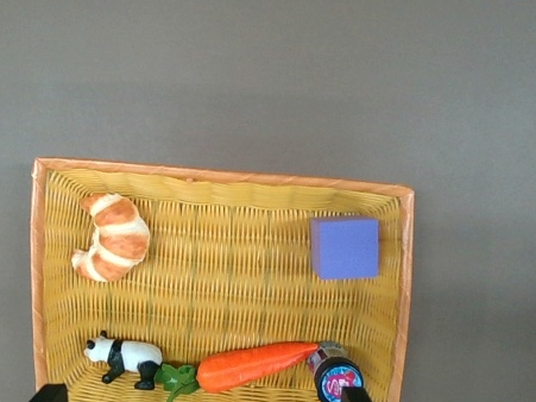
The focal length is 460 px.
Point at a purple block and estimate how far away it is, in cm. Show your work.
Position in the image: (344, 240)
Endpoints: (311, 247), (378, 247)
Size in the image = 378 - 311 = 67 px
Real size: about 6.8 cm
Distance from the camera = focal length * real size / size in the image = 460 * 6.8 / 67 = 46.7 cm
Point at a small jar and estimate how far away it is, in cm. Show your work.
Position in the image: (330, 365)
Endpoints: (316, 385), (349, 360)
Size in the image = sqrt((349 - 316)^2 + (385 - 360)^2) = 41 px
Real size: about 4.3 cm
Distance from the camera = focal length * real size / size in the image = 460 * 4.3 / 41 = 48.2 cm
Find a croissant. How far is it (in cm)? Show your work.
Position in the image: (117, 251)
Endpoints: (105, 281), (119, 195)
Size in the image = sqrt((119 - 105)^2 + (281 - 195)^2) = 87 px
Real size: about 9.5 cm
Distance from the camera = focal length * real size / size in the image = 460 * 9.5 / 87 = 50.2 cm
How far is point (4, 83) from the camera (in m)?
0.523
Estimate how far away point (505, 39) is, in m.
0.513
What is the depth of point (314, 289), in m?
0.541
